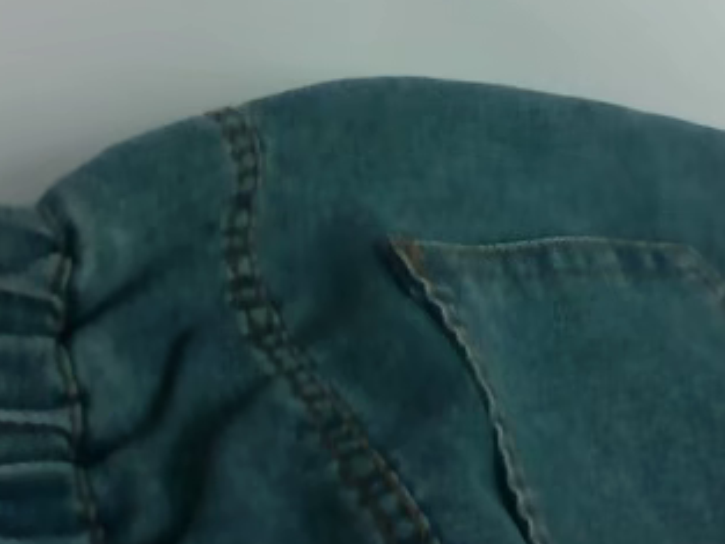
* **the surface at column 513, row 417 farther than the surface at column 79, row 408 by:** 61 millimetres
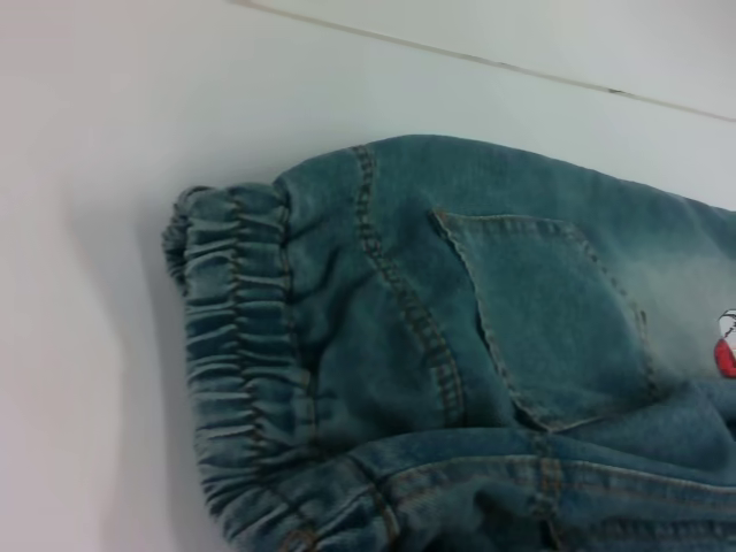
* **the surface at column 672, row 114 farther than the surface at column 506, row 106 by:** 108 millimetres
